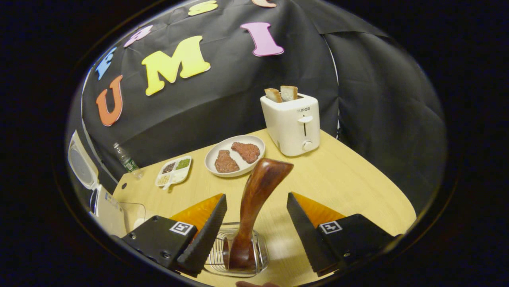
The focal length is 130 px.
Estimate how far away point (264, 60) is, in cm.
49.6
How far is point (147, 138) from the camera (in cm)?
49.9
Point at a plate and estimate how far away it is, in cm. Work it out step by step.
Position in the image: (246, 138)
Opposite edges: (206, 166), (265, 146)
Apparent size = sqrt((265 - 206)^2 + (166 - 146)^2) = 62 px
Physical size: about 19.8 cm
Distance = focal length * physical size / apparent size = 130 * 19.8 / 62 = 41.5 cm
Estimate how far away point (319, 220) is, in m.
0.08
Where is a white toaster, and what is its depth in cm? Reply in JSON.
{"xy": [292, 116], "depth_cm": 26.9}
